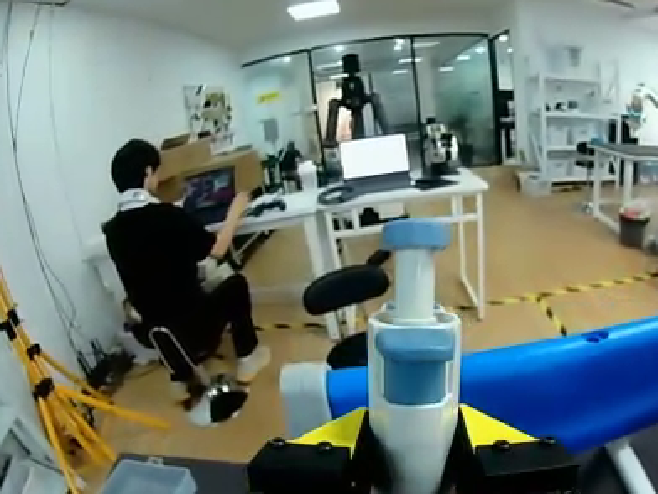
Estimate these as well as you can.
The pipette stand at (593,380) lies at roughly 13 cm from the camera.
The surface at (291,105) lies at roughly 537 cm from the camera.
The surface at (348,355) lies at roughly 118 cm from the camera.
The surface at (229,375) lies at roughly 171 cm from the camera.
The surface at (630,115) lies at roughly 183 cm from the camera.
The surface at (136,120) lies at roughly 281 cm from the camera.
